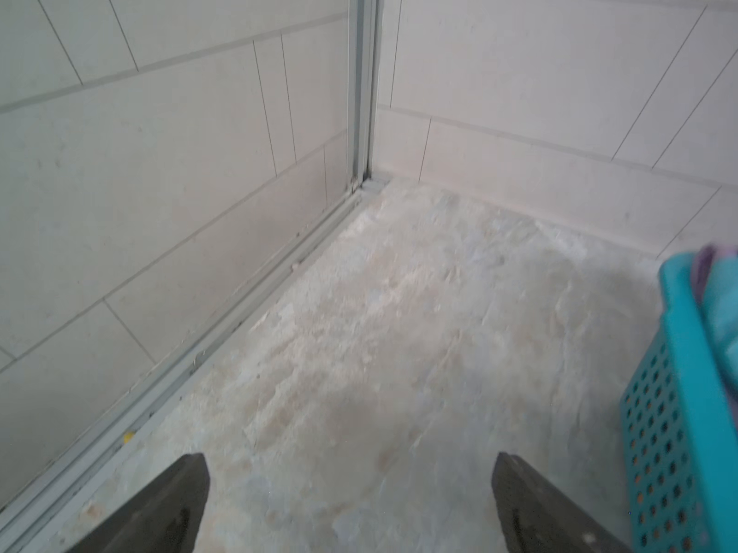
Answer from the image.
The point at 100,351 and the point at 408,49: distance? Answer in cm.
Around 44cm.
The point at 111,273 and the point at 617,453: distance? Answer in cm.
Around 37cm.
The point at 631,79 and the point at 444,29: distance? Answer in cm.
Around 20cm.
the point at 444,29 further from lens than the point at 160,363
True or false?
True.
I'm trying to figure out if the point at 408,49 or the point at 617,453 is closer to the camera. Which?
I'd say the point at 617,453.
